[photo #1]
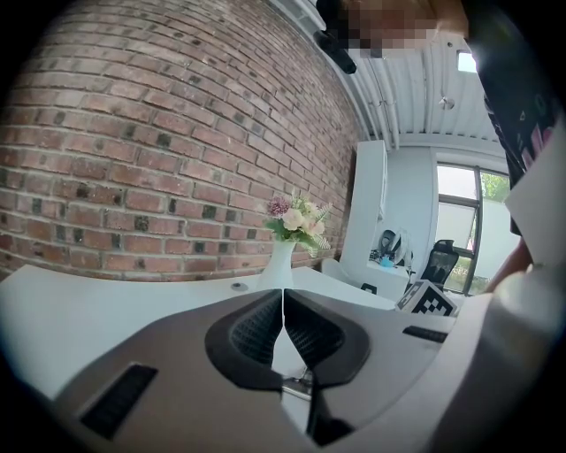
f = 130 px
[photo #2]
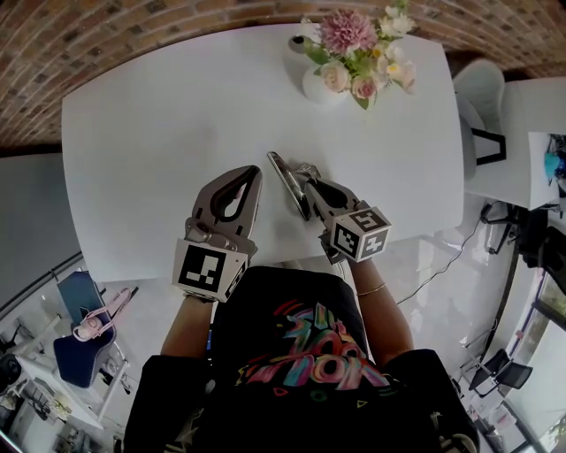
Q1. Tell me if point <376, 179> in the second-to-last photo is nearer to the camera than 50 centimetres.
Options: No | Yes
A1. No

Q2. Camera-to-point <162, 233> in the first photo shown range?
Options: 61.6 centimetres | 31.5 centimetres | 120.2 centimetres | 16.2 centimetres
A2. 31.5 centimetres

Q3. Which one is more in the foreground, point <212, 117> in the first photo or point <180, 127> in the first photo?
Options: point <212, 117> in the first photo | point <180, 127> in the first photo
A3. point <180, 127> in the first photo

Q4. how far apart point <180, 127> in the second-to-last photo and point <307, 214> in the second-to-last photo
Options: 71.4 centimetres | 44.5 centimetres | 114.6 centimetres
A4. 44.5 centimetres

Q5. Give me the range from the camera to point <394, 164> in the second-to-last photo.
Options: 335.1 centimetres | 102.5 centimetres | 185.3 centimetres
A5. 185.3 centimetres

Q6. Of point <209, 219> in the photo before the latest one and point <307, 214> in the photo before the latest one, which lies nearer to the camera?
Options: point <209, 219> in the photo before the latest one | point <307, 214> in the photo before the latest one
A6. point <307, 214> in the photo before the latest one

